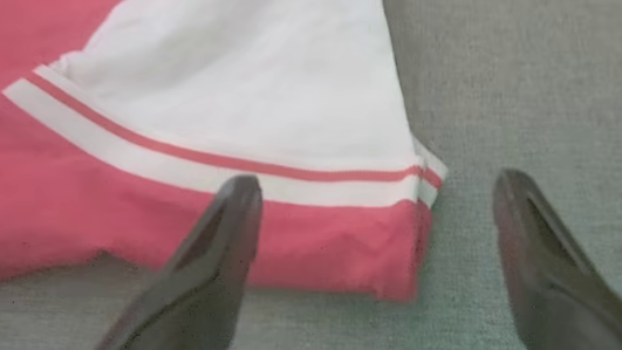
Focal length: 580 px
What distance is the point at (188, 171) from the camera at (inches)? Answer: The point at (188, 171) sits about 7.4 in away.
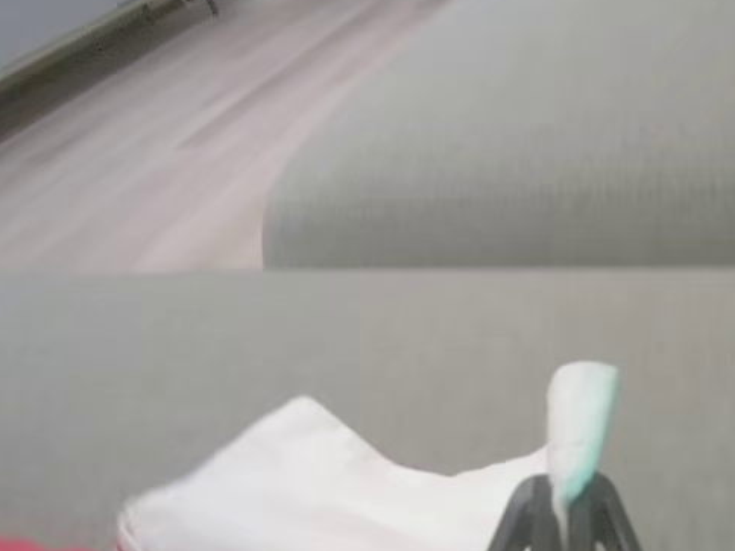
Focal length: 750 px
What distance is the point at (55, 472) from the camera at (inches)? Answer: The point at (55, 472) sits about 12.8 in away.
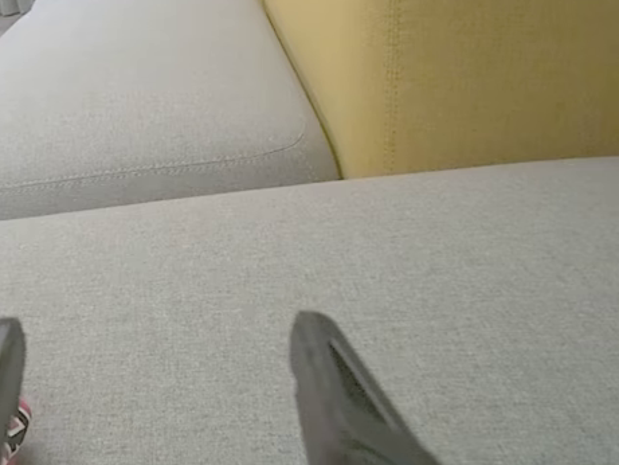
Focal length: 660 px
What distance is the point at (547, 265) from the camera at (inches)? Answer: The point at (547, 265) sits about 16.1 in away.
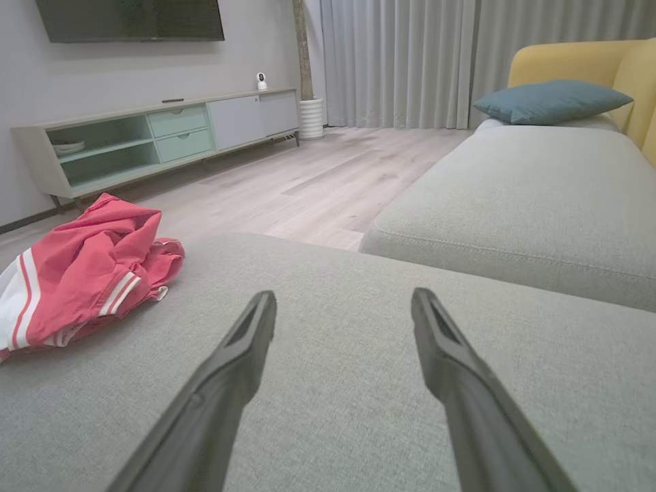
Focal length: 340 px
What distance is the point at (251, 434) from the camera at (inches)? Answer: The point at (251, 434) sits about 9.0 in away.
